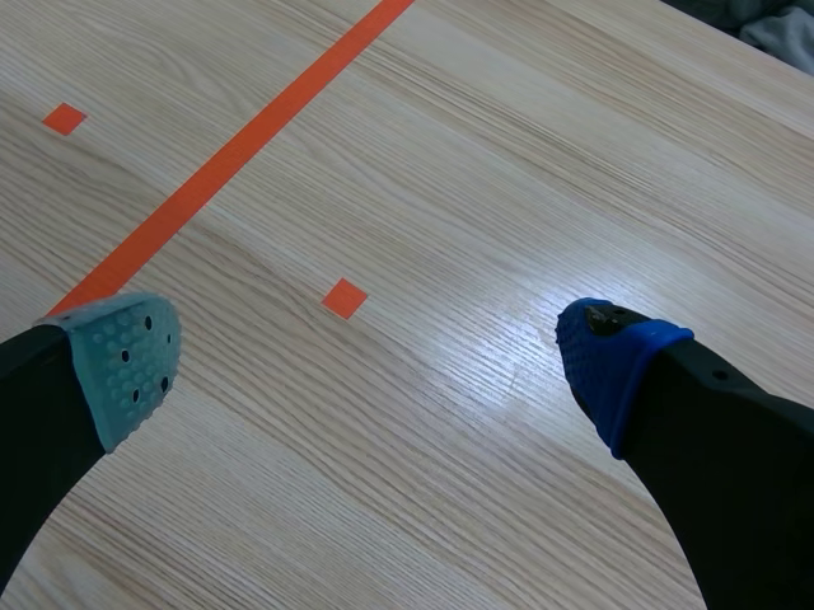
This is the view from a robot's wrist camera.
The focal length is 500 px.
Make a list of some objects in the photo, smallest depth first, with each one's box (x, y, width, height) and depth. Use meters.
1. orange tape strip: [48, 0, 367, 315], 0.288 m
2. orange square sticker: [322, 278, 46, 41], 0.293 m
3. orange square sticker: [43, 103, 43, 33], 0.314 m

